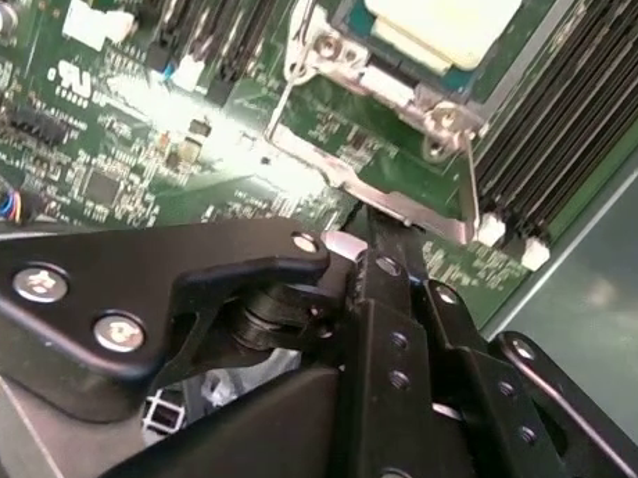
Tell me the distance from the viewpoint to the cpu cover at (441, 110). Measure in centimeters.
Approximately 18.5 cm.
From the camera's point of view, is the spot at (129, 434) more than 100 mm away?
nope
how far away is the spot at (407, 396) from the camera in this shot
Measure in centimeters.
Roughly 7.9 cm from the viewpoint.
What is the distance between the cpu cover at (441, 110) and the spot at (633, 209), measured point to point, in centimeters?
That's roughly 7.5 cm.
